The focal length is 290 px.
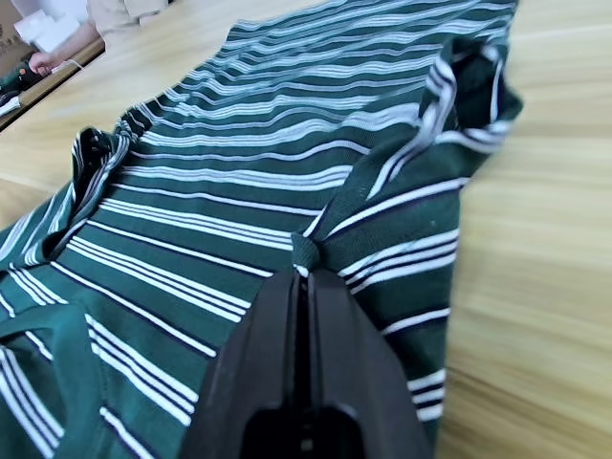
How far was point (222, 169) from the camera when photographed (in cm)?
18.4

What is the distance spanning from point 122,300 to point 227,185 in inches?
3.22

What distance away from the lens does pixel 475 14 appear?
0.177 metres

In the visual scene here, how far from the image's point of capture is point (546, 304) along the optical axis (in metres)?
0.083

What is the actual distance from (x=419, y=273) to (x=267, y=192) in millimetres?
90

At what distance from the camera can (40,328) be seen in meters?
0.148

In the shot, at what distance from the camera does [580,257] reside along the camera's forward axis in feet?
0.284

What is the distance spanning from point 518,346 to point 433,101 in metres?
0.106

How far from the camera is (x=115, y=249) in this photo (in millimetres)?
178

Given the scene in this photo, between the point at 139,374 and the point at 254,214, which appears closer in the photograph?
the point at 139,374

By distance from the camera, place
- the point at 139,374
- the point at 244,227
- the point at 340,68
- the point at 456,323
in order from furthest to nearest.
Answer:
the point at 340,68 → the point at 244,227 → the point at 139,374 → the point at 456,323

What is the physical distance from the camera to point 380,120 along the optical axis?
14.1cm

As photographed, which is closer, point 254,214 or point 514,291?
point 514,291

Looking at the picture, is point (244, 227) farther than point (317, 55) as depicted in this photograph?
No

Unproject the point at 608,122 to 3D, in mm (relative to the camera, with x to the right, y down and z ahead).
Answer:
(113, -47, 106)

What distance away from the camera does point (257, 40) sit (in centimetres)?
31.3

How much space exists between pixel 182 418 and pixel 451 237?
4.29 inches

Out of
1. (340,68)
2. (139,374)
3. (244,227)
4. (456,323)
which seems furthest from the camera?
(340,68)

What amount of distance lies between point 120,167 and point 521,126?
278 millimetres

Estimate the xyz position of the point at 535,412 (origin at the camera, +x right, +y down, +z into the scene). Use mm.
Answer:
(57, 41, 72)

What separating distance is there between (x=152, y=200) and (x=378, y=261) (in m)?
0.167

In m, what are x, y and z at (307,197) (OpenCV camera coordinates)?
(0.001, -0.024, 0.138)

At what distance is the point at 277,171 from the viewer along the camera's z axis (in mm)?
158
